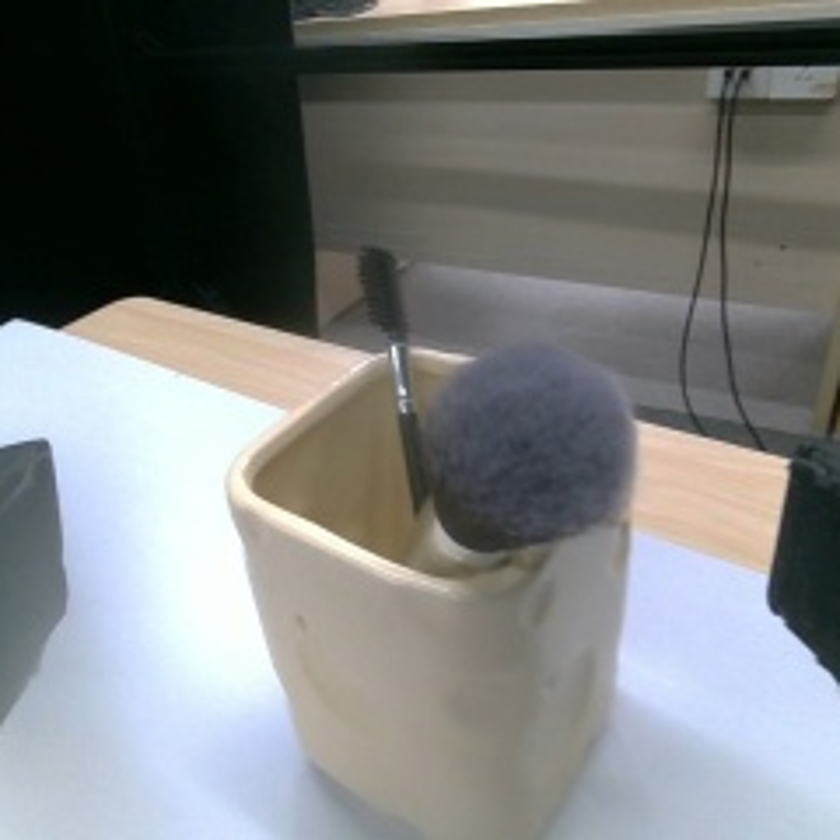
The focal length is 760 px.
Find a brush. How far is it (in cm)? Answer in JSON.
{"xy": [523, 449], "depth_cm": 11.4}
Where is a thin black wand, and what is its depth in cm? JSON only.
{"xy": [393, 376], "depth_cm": 21.8}
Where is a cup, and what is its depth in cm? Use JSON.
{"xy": [446, 659], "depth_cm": 15.3}
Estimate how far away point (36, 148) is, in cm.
115.9
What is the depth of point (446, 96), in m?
1.394
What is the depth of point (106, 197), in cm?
128.2
